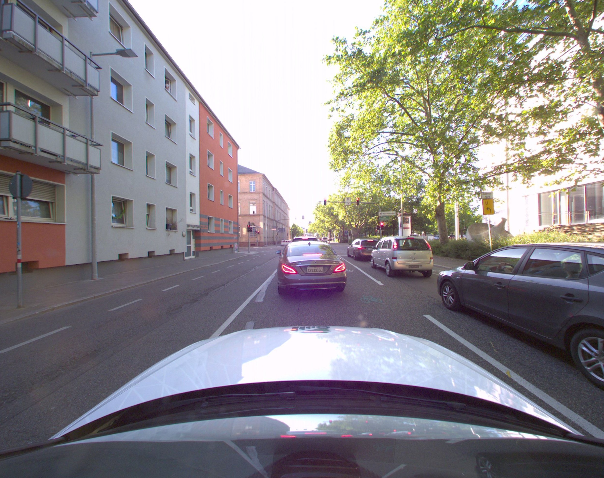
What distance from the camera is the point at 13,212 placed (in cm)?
726

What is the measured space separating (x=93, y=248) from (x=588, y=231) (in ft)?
83.9

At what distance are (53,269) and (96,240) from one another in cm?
156

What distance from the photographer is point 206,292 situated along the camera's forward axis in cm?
722

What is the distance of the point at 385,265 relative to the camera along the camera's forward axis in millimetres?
9654

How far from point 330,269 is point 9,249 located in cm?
907

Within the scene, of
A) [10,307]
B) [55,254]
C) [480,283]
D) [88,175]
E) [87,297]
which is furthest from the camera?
[88,175]

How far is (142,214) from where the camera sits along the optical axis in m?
12.2

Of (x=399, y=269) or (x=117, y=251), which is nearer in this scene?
(x=399, y=269)

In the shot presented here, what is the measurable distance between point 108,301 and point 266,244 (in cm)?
4082

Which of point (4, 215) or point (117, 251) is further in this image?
point (117, 251)

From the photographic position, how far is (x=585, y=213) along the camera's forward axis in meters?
18.2

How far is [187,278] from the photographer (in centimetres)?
996

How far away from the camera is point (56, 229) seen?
26.7 feet

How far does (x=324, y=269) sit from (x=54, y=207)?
967 centimetres

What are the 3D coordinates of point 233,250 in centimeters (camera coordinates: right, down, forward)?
(-752, 119, 2629)

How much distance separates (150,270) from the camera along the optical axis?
11.8m

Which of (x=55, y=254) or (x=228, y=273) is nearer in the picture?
(x=55, y=254)

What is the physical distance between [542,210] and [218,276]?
29289 mm

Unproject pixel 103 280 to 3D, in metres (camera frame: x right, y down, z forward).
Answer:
(-7.57, 1.55, 9.24)

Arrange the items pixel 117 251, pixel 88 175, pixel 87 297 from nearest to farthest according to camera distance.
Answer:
pixel 87 297
pixel 88 175
pixel 117 251

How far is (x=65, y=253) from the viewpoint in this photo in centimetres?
841

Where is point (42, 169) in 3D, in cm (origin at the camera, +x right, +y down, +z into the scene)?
(-828, -220, 773)
